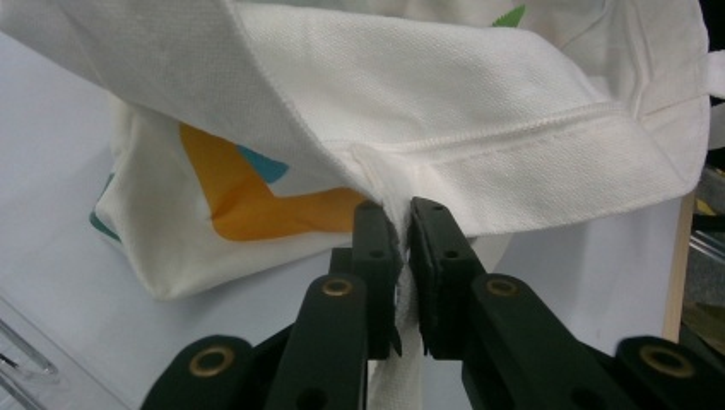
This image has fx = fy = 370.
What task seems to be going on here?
The gripper seems to be grasping a piece of white fabric, perhaps to lift, move or fold it.
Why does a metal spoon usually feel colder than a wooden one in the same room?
Metal conducts heat away from your hand faster than wood does, so it feels colder even at the same temperature.
From this vantage point, how far off is the point at column 613, row 231, in millimeters? Number only.
261
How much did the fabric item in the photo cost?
I can't tell what it cost from a photo.
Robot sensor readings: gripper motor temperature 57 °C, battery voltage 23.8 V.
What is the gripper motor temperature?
The gripper motor temperature is 57 °C.
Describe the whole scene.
A black two-fingered gripper is holding part of a white fabric item, possibly a bag, that has orange, blue and green printed shapes on it. The fabric lies folded over a pale, flat surface. A clear object is partly visible at the lower left, and some clutter can be seen at the right edge.
Please verify whether the lens is less than 40 mm from the white cloth at column 402, row 234.
Nope
